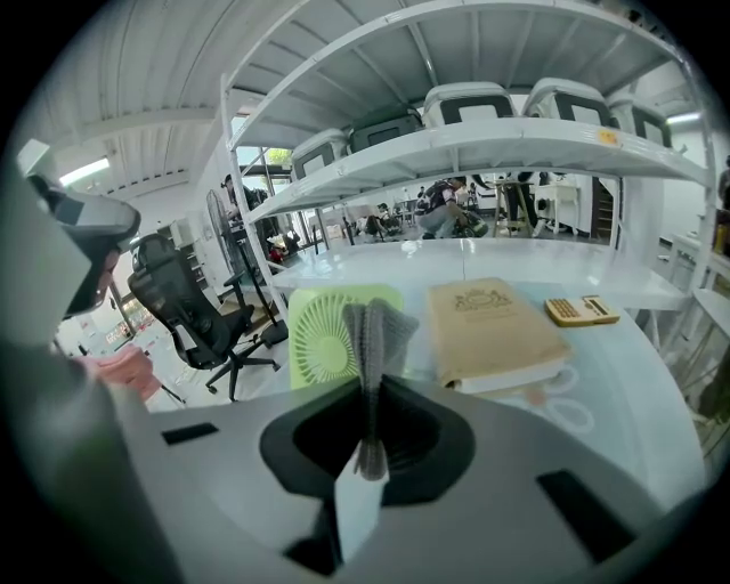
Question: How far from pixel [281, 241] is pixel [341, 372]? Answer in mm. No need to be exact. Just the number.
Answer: 4500

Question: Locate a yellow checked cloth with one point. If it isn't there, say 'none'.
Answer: none

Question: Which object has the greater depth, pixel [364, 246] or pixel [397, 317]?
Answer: pixel [364, 246]

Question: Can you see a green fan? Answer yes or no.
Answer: yes

